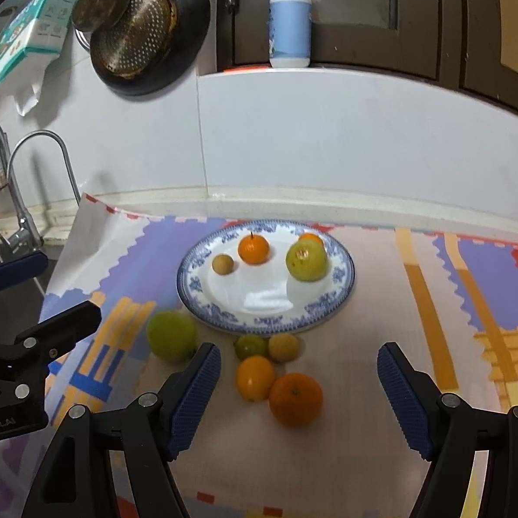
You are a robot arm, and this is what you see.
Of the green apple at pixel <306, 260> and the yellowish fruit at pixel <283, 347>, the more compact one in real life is the yellowish fruit.
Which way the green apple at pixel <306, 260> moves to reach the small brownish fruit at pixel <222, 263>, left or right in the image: left.
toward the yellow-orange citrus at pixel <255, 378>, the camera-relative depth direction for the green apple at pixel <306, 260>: closer
